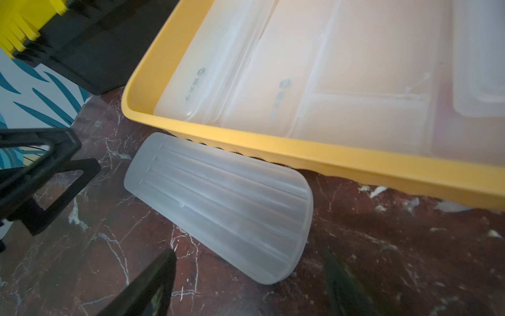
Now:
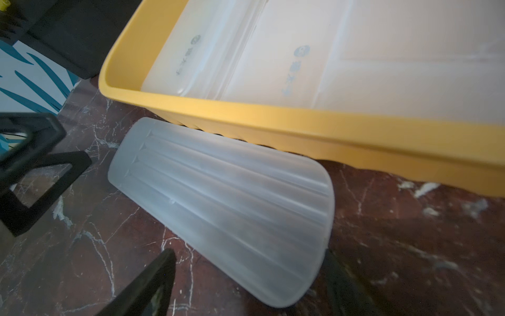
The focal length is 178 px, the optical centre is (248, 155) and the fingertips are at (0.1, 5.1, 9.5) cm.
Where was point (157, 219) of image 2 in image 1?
[168, 220]
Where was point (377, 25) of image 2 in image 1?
[341, 66]
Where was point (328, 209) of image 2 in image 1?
[307, 209]
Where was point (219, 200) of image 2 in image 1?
[221, 203]
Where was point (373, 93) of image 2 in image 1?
[336, 119]
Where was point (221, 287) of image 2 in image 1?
[222, 274]
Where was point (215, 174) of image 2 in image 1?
[217, 181]
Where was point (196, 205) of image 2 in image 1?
[202, 207]
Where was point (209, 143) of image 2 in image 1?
[212, 155]
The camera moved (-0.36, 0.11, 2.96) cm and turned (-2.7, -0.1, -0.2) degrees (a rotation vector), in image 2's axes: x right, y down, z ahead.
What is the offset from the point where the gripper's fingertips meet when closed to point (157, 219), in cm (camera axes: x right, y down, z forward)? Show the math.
Match in image 1: (168, 220)
Lens distortion: small, but non-square pixels can throw off triangulation
Estimated depth ≈ 16.2 cm
Right of the camera ≈ -8.3 cm
Down from the camera ≈ 5.5 cm
Offset = (right, down, depth) - fingertips = (-8.3, 5.5, 16.2) - (0.1, 5.1, 9.5) = (-8.4, 0.4, 6.7) cm
If I closed now, would that point be between the fingertips? no
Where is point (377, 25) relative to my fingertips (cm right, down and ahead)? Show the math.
Match in image 1: (341, 66)
Lens distortion: small
Without the rotation = (341, 66) rotated by (2.7, 0.1, 0.2) degrees = (344, 56)
Disparity in x = 344 - 377 = -33 px
Pixels from centre = 344 - 248 = 96 px
Depth = (focal length · move right - pixels from centre · move ahead) / disparity = (178 · (-0.36) - 96 · 2.96) / (-33) = (-64.08 - 284.16) / (-33) = -348.24 / (-33) = 10.6 cm
Right of the camera ≈ 7.8 cm
Down from the camera ≈ -7.3 cm
Offset = (right, down, depth) - fingertips = (7.8, -7.3, 10.6) - (0.1, 5.1, 9.5) = (7.7, -12.4, 1.1) cm
If I closed now, would that point be between the fingertips? no
